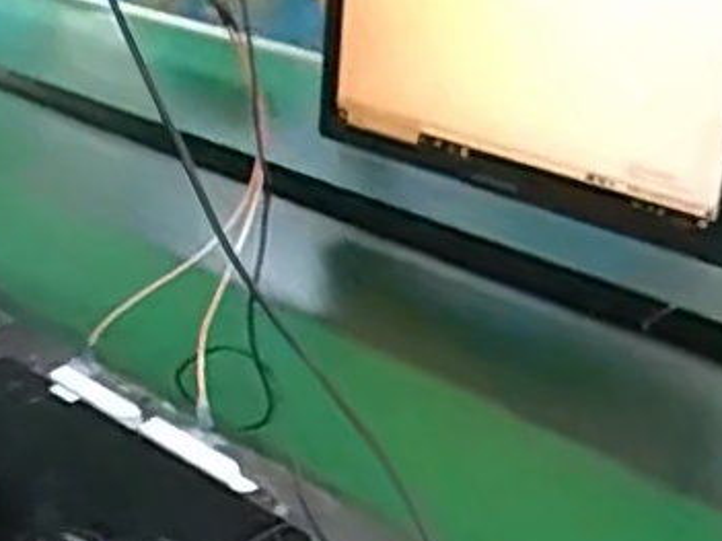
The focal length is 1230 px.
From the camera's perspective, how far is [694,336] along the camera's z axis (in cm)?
90.8

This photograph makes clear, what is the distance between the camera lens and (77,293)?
3.491ft

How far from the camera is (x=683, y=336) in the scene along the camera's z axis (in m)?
0.912

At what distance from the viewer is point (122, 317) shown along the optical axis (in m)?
0.749

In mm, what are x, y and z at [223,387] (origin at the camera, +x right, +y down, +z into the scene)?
(-84, 71, 745)

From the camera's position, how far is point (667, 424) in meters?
0.945

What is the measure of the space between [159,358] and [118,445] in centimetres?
10.9

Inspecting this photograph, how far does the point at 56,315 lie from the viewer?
104.6 cm

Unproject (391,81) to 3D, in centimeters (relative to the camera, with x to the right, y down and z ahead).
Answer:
(2.5, -16.4, 107.5)

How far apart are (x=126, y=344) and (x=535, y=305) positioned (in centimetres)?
35.6

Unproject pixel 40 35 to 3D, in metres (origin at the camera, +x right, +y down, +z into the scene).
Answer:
(-0.472, -0.346, 1.755)

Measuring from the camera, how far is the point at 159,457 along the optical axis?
65.1 centimetres

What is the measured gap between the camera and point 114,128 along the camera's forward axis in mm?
1203

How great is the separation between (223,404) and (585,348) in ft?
1.077

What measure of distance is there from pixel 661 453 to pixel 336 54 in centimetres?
42.2

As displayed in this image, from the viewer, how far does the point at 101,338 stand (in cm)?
74.5
